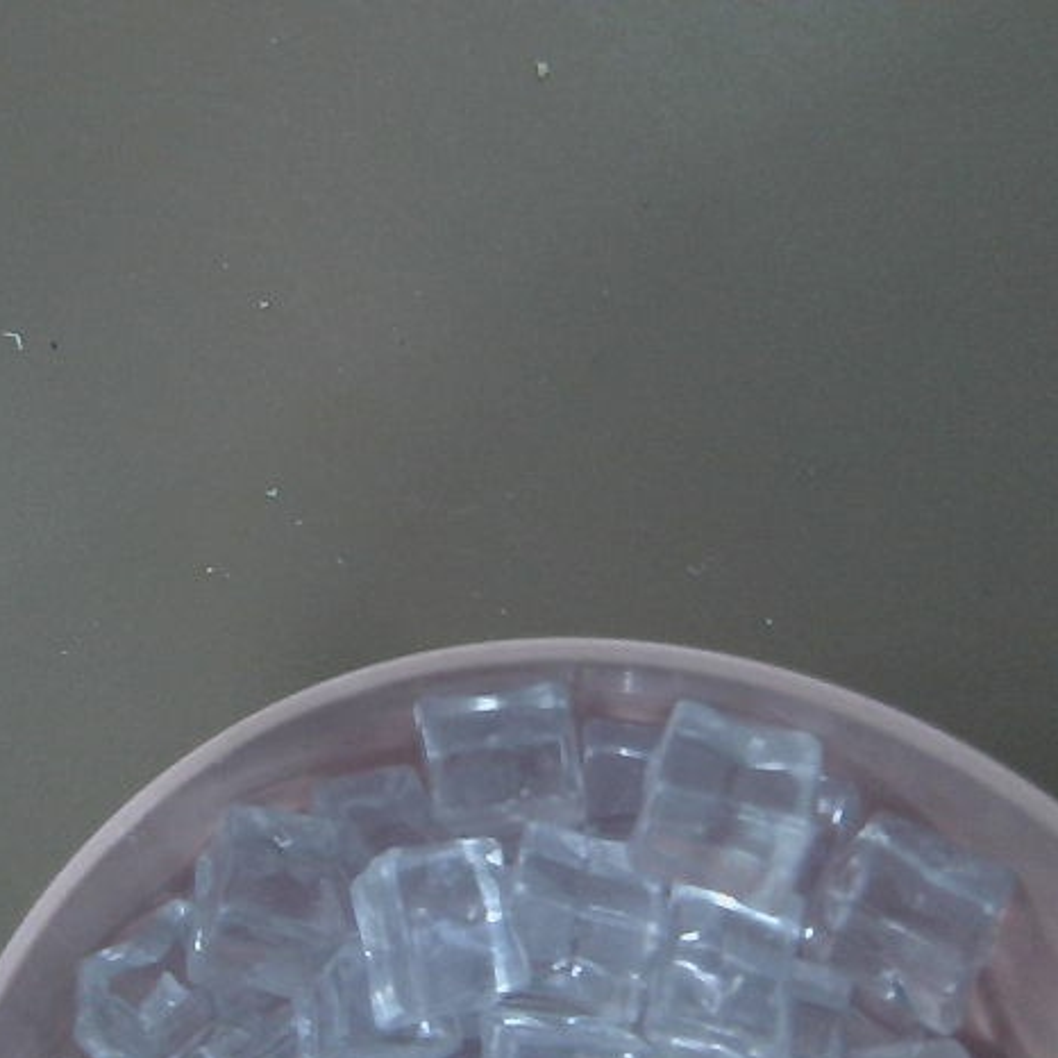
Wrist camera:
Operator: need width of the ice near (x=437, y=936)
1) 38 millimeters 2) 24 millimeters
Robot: 2
